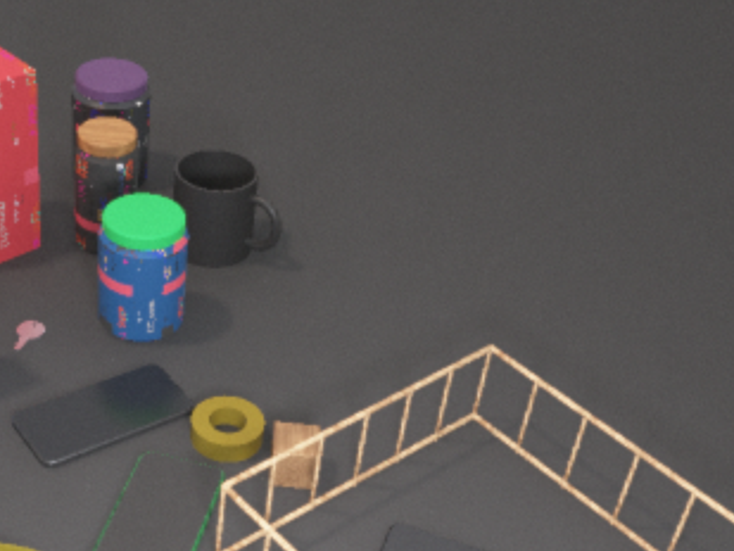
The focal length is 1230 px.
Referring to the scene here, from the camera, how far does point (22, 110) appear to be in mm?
1114

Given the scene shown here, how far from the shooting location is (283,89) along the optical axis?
5.139 feet

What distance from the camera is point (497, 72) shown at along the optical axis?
5.520 feet

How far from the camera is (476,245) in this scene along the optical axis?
4.350 ft
